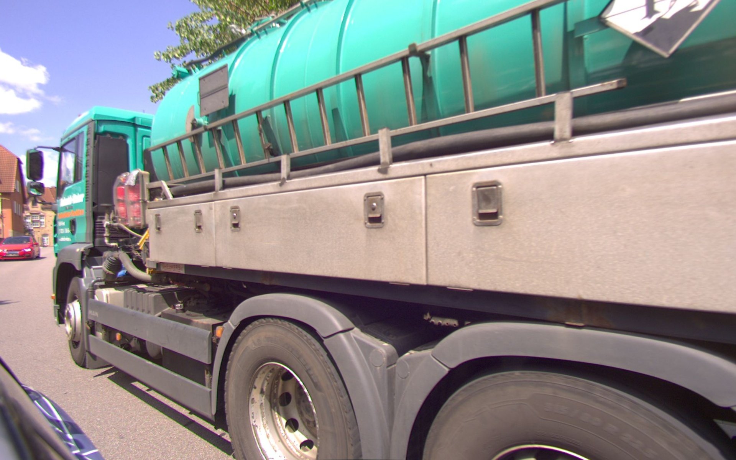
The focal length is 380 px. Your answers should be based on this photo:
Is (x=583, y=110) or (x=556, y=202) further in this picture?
(x=583, y=110)

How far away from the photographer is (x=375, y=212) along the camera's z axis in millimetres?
1737

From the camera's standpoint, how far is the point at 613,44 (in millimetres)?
1367

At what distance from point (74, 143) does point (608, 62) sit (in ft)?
19.2

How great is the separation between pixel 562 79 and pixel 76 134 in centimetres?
546

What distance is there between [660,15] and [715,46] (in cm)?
18

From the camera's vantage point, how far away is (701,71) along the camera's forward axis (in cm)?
119

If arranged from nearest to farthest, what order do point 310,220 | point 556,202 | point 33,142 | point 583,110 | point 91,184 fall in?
point 556,202, point 583,110, point 310,220, point 91,184, point 33,142

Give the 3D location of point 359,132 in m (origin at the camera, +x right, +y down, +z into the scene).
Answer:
(-0.02, -0.53, 2.14)

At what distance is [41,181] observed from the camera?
4.67 meters

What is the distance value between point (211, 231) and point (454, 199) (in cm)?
142

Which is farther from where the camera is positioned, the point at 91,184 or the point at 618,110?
the point at 91,184

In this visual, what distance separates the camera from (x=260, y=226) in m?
2.04

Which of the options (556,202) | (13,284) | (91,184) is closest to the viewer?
(556,202)

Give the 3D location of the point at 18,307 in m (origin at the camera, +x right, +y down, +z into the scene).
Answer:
(-7.37, 1.64, 8.19)

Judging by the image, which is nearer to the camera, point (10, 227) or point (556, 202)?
point (556, 202)

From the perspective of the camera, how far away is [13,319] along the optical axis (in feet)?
22.9

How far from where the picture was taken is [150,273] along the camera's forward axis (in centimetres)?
386

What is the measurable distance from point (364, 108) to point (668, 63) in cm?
128

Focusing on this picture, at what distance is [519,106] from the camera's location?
52.7 inches

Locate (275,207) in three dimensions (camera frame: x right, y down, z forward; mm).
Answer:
(-417, -98, 1833)

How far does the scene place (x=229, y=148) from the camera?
2.87m

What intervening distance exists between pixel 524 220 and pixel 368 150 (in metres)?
1.09
